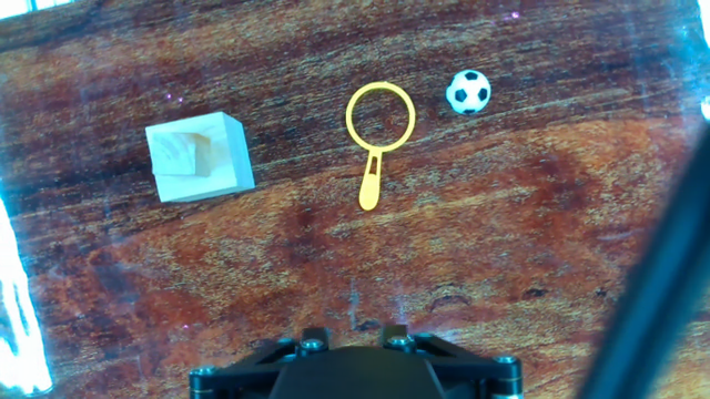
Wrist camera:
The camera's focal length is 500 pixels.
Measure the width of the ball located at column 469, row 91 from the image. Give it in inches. 1.3 in
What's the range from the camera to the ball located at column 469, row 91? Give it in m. 0.389 m
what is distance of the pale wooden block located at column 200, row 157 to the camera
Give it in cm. 35.1 cm
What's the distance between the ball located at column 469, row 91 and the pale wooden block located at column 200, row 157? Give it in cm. 20.8 cm
